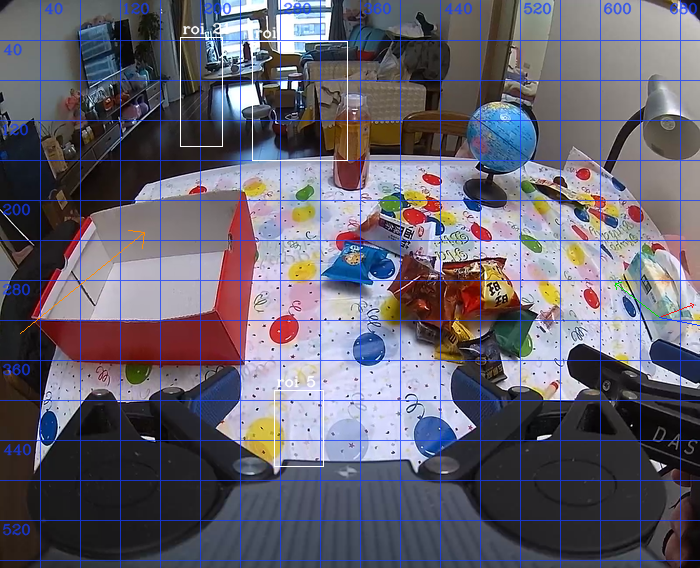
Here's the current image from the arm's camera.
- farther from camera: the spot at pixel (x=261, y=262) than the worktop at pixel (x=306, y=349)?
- yes
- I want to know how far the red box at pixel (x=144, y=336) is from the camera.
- 0.299 metres
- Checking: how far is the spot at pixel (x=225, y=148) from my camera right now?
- 2.374 metres
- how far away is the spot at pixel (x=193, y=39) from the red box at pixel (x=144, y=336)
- 4.963 metres
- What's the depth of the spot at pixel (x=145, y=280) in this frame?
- 0.449 metres
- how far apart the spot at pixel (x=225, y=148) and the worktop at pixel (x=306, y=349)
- 2.525 metres
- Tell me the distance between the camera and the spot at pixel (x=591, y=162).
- 0.609 metres
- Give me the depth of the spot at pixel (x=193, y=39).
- 3.168 metres
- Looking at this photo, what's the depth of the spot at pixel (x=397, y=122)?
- 1.901 metres
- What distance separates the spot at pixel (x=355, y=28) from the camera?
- 3.312 metres
